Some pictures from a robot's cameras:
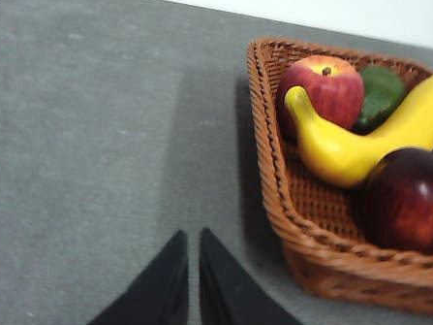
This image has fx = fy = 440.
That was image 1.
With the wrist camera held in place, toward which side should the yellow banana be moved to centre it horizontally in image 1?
Left.
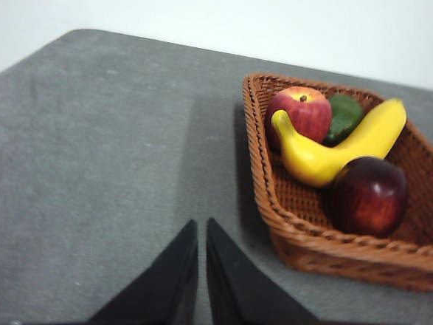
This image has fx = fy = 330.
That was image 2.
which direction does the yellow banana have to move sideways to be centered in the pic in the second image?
Left.
